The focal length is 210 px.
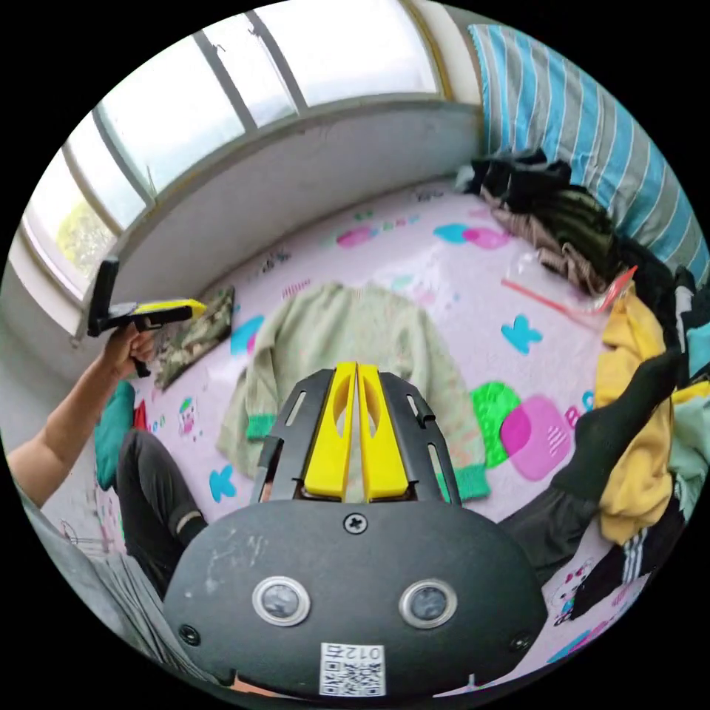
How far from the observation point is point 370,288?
57.1 cm

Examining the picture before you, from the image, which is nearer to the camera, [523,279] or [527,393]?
[527,393]

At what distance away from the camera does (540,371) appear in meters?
0.347

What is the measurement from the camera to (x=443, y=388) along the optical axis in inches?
15.04

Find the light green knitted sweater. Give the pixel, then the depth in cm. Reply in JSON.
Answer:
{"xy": [347, 332], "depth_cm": 51.2}

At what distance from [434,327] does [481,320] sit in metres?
0.125

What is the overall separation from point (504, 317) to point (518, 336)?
0.195 feet

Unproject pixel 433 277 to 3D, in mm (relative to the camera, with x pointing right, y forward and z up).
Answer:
(228, 546, 238)

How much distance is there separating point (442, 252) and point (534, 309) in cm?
33.7

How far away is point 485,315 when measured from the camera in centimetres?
44.8

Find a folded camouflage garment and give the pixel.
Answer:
(194, 334)

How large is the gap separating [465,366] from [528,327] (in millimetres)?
214

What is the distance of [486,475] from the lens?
29.6cm

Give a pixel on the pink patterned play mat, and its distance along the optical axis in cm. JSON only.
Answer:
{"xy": [472, 295], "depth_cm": 48.5}

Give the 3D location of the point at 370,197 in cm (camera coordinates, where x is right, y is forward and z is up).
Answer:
(8.9, 93.6, 90.0)

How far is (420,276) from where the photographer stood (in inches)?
22.06

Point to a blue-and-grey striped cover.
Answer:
(583, 126)

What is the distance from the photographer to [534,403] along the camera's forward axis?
1.064 feet

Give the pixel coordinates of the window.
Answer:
(222, 110)

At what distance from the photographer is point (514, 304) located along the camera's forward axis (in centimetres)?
44.0

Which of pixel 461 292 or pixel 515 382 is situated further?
pixel 461 292

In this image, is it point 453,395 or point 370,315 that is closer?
point 453,395
